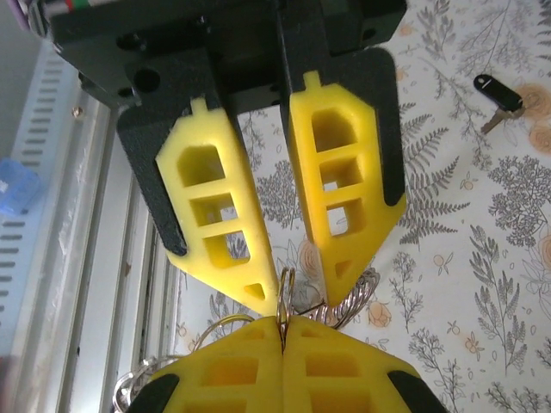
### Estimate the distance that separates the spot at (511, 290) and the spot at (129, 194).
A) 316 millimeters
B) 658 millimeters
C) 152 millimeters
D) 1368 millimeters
A) 316 millimeters

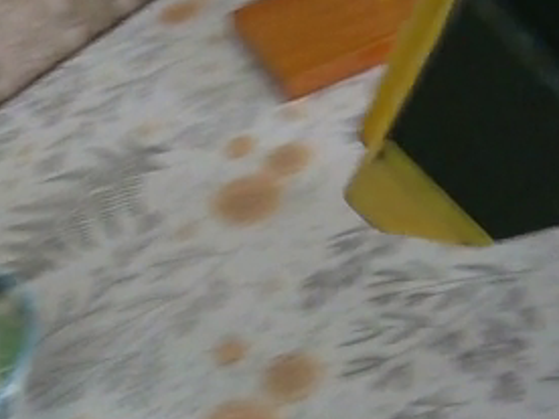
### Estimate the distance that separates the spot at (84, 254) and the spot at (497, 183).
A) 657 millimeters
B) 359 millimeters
B) 359 millimeters

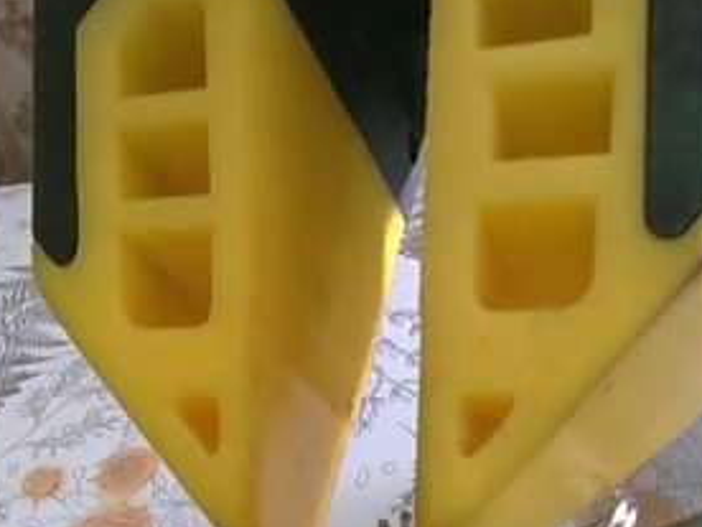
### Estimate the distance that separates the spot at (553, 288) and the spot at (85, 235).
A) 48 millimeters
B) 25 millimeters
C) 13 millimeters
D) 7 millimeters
A) 48 millimeters

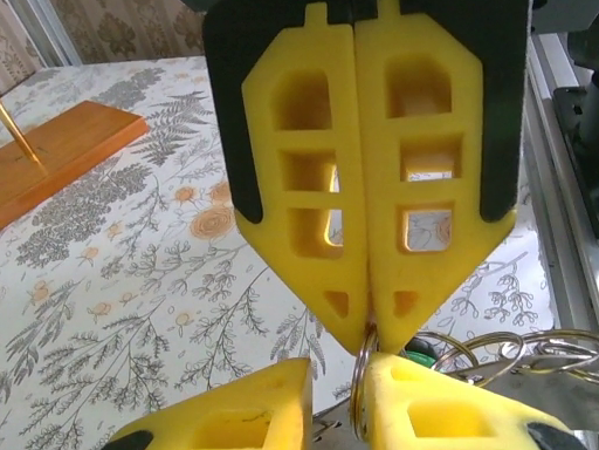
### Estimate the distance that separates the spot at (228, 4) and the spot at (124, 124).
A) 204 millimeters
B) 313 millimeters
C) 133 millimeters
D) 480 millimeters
D) 480 millimeters

